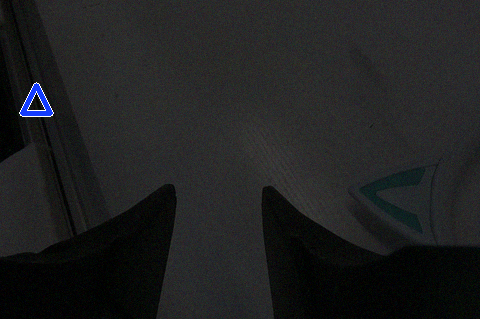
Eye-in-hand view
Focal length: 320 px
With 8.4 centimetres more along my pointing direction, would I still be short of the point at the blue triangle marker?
yes
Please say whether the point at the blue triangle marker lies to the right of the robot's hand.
no
